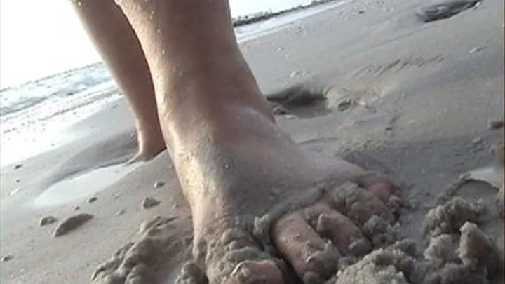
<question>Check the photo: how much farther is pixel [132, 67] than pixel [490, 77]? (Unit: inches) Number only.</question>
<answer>6.3</answer>
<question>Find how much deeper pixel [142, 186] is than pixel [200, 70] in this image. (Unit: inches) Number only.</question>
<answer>4.6</answer>
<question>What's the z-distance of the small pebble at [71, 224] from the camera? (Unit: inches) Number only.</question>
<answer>32.3</answer>
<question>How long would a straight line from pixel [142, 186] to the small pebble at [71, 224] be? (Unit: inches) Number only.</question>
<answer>1.9</answer>
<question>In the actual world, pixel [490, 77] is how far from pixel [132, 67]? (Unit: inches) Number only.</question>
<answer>10.4</answer>
